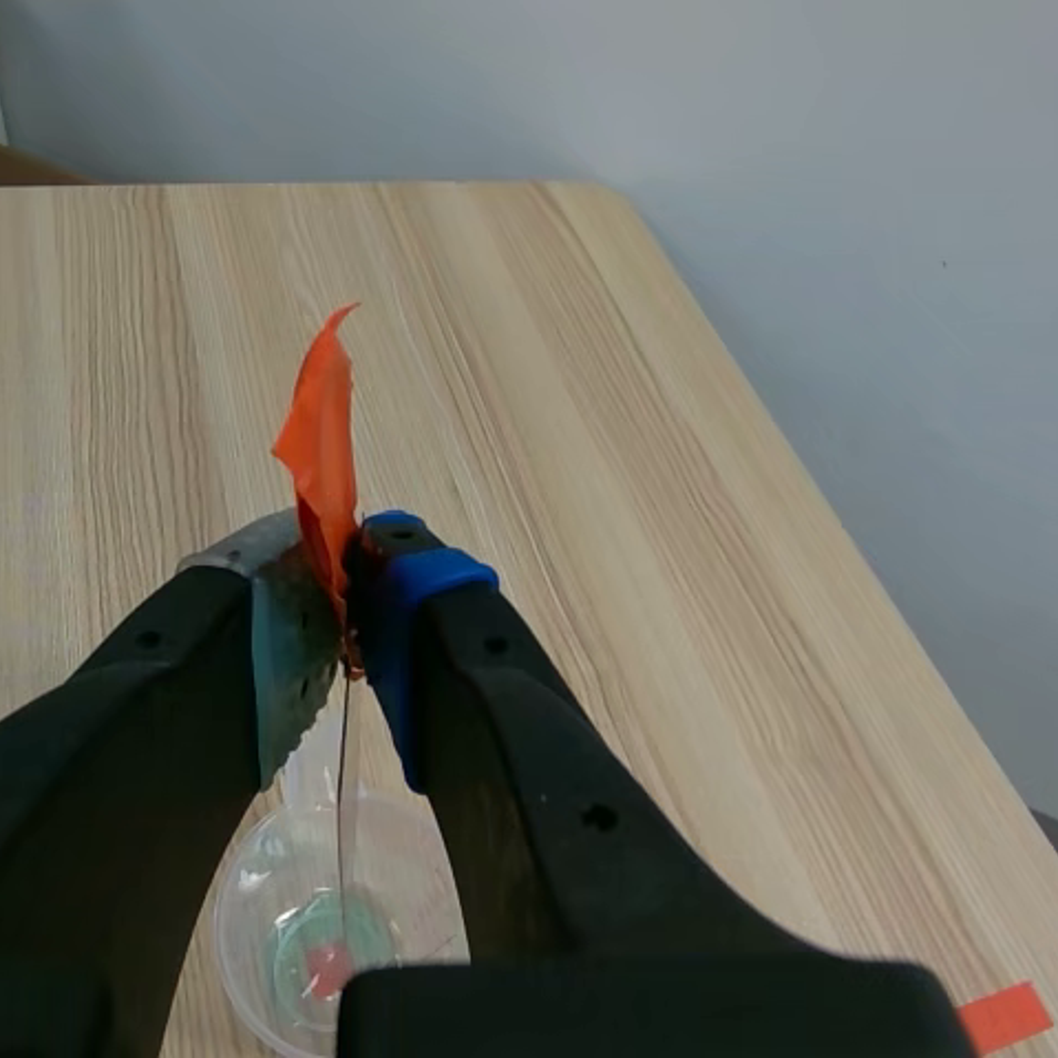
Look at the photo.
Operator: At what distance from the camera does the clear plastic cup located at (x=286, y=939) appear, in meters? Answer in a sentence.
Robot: The camera sees the clear plastic cup located at (x=286, y=939) at a depth of 0.370 metres.
